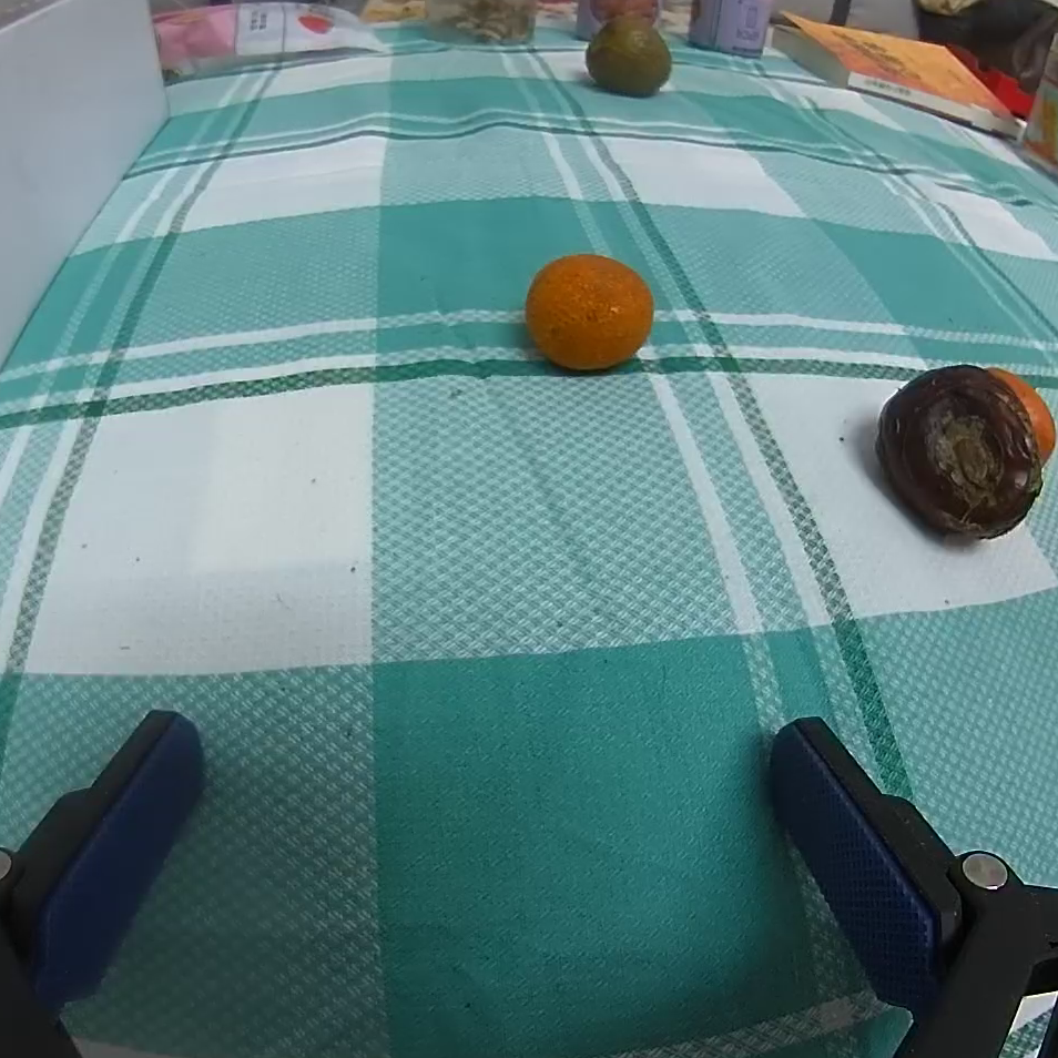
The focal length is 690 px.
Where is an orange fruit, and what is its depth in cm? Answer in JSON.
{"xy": [587, 302], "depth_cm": 15.5}
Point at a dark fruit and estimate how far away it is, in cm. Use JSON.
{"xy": [956, 437], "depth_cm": 13.1}
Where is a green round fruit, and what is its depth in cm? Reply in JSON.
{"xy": [630, 56], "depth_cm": 30.2}
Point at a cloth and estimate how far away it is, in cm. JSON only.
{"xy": [481, 942], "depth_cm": 9.1}
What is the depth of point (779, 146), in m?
0.287
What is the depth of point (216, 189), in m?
0.246
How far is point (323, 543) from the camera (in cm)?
13.7
